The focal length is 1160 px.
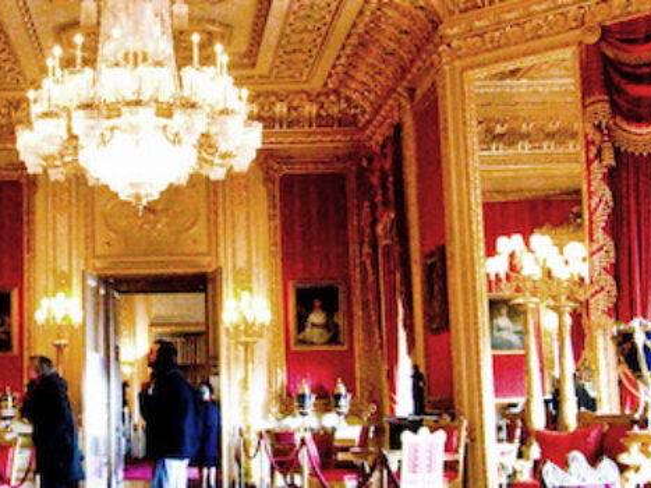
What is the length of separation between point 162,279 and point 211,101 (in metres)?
6.55

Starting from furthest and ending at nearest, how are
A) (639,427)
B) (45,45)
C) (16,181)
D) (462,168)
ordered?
(16,181)
(45,45)
(462,168)
(639,427)

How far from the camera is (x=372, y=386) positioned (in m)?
13.4

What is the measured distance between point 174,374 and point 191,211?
5307 mm

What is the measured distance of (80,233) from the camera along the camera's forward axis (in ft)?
43.6

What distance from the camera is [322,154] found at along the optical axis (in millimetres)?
13778

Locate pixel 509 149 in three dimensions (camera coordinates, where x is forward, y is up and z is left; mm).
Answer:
(11008, 858, -1649)

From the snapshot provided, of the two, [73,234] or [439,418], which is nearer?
[439,418]

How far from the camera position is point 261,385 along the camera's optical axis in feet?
43.4

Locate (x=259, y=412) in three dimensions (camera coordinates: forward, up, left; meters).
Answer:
(13.14, -1.89, 0.74)

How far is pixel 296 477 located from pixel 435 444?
15.8 ft

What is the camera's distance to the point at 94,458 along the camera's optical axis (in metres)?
12.6

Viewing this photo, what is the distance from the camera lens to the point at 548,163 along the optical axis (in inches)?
437

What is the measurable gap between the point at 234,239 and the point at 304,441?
491 centimetres

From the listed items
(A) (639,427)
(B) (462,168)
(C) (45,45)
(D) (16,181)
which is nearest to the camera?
(A) (639,427)

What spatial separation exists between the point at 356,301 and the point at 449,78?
14.2ft

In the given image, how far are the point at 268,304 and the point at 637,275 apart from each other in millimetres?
5505

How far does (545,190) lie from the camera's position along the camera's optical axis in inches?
435

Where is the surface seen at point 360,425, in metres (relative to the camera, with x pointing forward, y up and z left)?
(13.11, -2.02, -0.37)

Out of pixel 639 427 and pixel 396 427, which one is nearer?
pixel 639 427

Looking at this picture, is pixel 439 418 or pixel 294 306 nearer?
pixel 439 418

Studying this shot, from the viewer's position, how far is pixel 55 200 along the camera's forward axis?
43.6ft

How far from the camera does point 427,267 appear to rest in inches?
431
